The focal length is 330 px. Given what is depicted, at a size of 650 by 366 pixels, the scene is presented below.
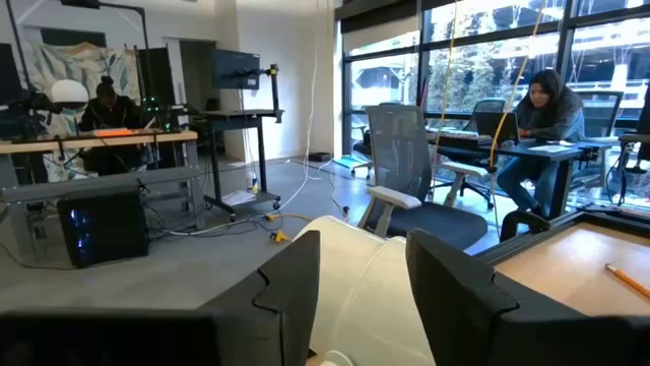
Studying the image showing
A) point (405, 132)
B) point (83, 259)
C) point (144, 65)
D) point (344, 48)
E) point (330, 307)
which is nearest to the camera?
point (330, 307)

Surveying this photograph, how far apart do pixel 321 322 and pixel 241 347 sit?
6.62 inches

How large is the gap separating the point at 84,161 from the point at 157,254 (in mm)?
1061

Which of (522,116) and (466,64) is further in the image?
(466,64)

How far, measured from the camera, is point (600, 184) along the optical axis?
243.8 cm

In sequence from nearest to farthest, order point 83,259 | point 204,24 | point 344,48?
point 83,259 < point 204,24 < point 344,48

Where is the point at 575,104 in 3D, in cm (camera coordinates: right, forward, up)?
(185.3, 244.0, 61.0)

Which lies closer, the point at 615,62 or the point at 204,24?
the point at 615,62

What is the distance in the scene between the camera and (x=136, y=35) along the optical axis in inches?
146.10

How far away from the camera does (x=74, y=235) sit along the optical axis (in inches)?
81.37

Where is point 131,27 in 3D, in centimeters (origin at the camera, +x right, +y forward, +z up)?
(-222.6, 368.6, 178.4)

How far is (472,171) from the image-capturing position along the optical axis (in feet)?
5.536

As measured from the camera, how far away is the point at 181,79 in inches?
159.39

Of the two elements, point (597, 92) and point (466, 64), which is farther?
point (466, 64)

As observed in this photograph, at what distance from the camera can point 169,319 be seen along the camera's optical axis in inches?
1.38

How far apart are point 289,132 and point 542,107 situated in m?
3.158

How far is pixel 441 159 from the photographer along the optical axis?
2.339m

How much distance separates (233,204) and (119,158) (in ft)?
3.089

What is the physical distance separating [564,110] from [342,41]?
3.221m

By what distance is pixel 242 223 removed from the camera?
2779mm

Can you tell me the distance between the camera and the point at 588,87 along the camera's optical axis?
2.809 metres

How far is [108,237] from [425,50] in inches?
144.87

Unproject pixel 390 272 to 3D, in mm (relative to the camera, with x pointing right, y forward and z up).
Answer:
(37, 194, -51)
